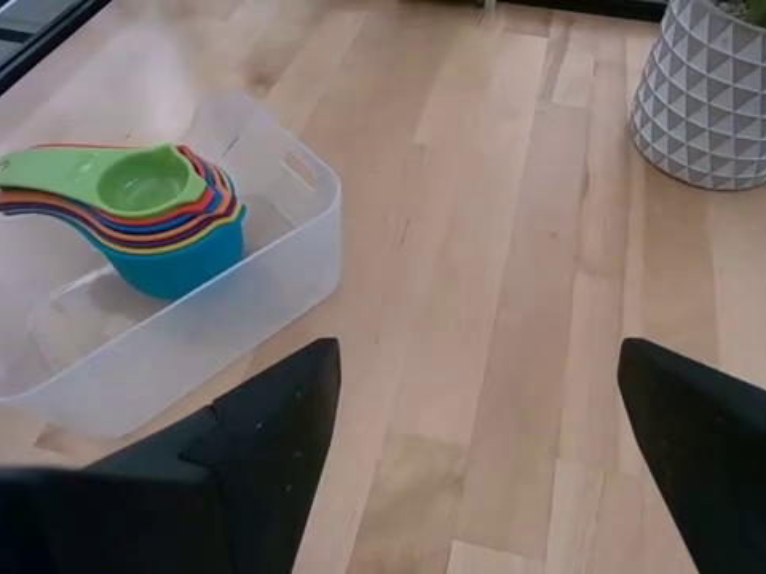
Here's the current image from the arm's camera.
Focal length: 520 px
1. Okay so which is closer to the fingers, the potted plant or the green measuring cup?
The green measuring cup
